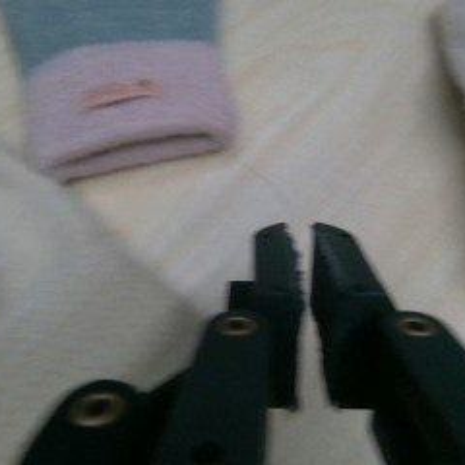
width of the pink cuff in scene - 7.7 centimetres
